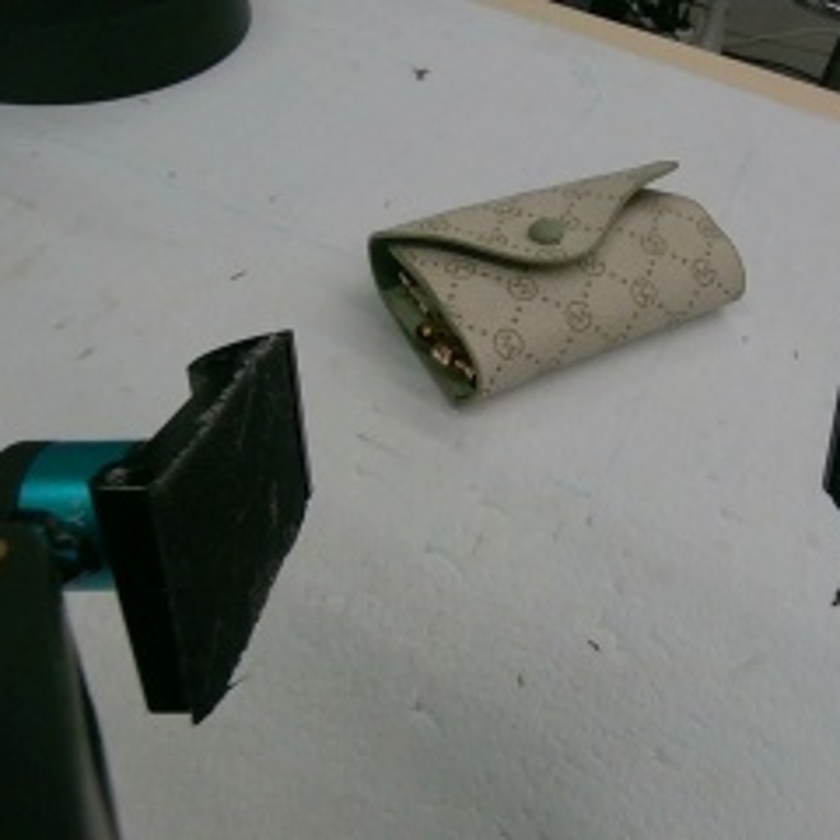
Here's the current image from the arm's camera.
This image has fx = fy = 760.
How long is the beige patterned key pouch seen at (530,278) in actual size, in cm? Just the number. 10.4
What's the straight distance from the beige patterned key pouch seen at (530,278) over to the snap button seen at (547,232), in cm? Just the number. 1.5
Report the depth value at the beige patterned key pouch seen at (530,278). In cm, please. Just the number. 21.4
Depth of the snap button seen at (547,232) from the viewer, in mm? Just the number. 218
